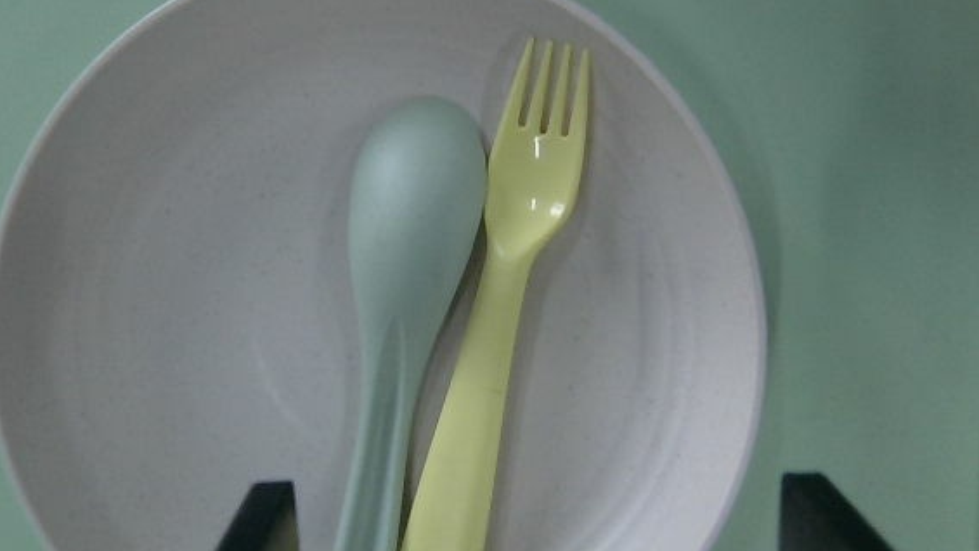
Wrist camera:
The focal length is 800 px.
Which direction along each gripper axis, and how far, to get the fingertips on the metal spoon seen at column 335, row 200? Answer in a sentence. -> No metal spoon in view, so I can't say.
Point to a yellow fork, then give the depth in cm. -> column 496, row 359, 21.6 cm
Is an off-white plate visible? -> Yes.
